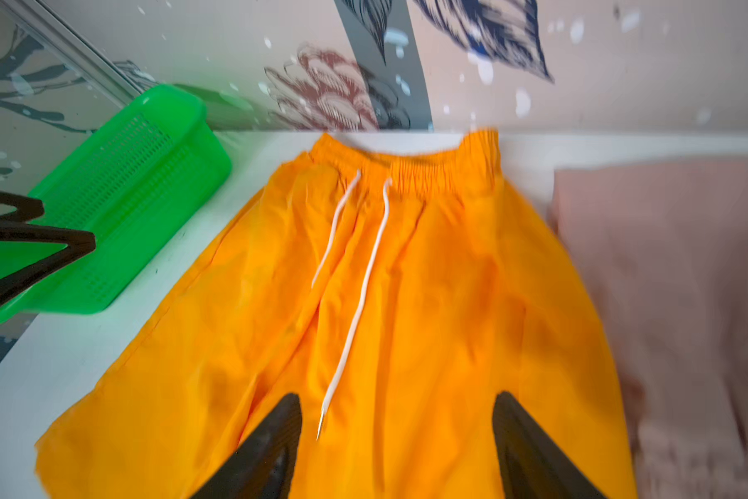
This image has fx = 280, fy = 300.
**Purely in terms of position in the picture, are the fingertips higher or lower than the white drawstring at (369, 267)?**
Lower.

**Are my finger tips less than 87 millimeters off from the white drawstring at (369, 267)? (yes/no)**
No.

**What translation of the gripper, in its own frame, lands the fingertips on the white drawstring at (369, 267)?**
26 millimeters to the left; 65 millimeters down; 192 millimeters forward.

